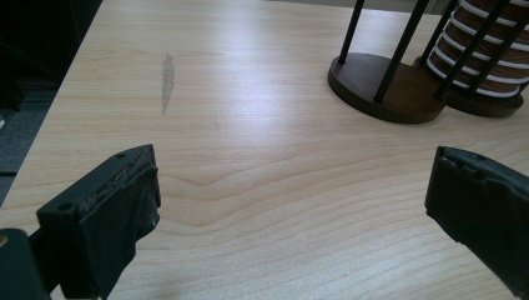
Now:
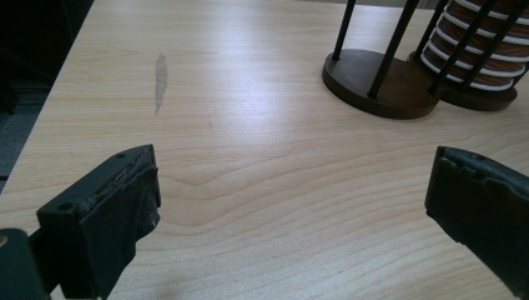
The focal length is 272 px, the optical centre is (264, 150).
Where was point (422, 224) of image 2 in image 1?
[427, 229]
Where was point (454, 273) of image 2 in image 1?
[459, 279]
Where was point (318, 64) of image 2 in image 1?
[324, 67]
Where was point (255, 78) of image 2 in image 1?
[261, 80]
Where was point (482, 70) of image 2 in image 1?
[488, 76]
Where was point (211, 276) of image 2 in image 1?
[216, 277]
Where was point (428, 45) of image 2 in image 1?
[434, 50]
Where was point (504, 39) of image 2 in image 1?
[511, 45]
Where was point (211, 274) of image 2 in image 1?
[216, 274]
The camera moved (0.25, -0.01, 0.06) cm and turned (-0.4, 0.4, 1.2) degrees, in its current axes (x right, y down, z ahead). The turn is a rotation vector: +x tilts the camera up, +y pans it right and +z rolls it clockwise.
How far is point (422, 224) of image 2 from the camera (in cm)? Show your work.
Same point in image 1: (427, 229)
Lens distortion: small
Corrected for the turn = (427, 229) rotated by (0.4, -0.4, -1.2) degrees = (426, 223)
Parallax in x = 426 - 422 = 4 px, too small to triangulate
Depth by eye ~ 15.1 cm
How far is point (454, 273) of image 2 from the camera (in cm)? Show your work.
Same point in image 1: (459, 279)
Lens distortion: small
Corrected for the turn = (459, 279) rotated by (0.4, -0.4, -1.2) degrees = (458, 272)
Parallax in x = 458 - 454 = 4 px, too small to triangulate
Depth by eye ~ 13.2 cm
